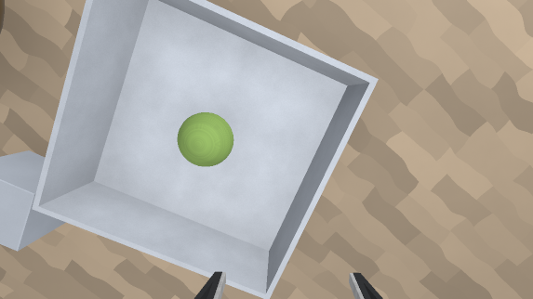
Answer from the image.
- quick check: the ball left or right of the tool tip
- Left
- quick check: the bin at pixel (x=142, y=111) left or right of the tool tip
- Left
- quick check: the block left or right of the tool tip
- Left
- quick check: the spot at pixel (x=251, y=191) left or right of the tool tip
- Left
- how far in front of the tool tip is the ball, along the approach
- 5.5cm
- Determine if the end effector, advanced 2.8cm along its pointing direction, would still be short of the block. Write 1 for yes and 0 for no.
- 1
